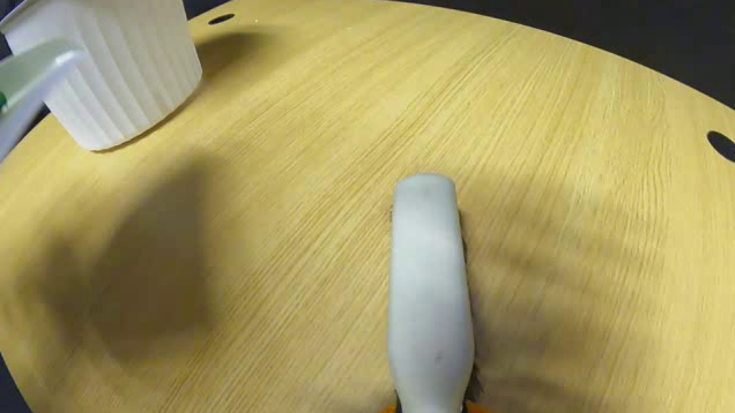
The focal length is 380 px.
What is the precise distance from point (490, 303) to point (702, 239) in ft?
0.589

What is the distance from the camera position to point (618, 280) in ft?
0.568

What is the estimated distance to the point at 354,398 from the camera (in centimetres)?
14.8

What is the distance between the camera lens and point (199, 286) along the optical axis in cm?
19.6

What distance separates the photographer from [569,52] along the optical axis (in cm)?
35.1

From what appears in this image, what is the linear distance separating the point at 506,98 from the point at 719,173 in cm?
21.7

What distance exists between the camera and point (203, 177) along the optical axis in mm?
257

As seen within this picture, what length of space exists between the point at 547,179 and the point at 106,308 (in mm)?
310

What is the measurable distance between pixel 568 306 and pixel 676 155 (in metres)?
0.210

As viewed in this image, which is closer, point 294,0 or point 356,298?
point 356,298

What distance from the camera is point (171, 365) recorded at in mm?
165

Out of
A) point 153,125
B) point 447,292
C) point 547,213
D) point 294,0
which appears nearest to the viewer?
point 447,292

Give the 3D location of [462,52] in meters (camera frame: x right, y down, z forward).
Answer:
(0.094, -0.188, 0.352)

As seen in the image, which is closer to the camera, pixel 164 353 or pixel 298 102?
pixel 164 353

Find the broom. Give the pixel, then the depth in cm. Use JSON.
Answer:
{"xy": [430, 285], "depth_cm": 14.0}

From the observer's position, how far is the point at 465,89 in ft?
0.988

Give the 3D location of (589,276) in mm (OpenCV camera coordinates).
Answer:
(125, 42, 178)

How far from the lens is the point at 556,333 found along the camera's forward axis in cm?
15.9

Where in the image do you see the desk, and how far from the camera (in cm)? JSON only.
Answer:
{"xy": [601, 285], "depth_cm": 17.3}
